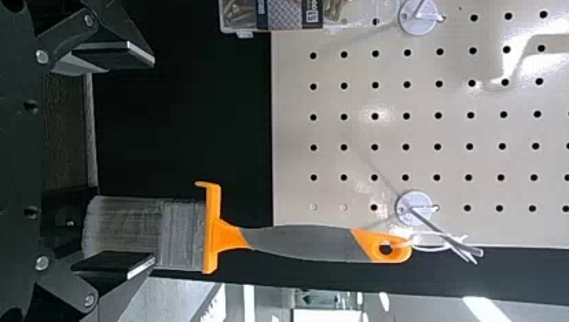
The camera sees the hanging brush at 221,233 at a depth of 224 mm.
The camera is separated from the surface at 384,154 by 300 mm.
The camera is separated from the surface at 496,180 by 292 mm.
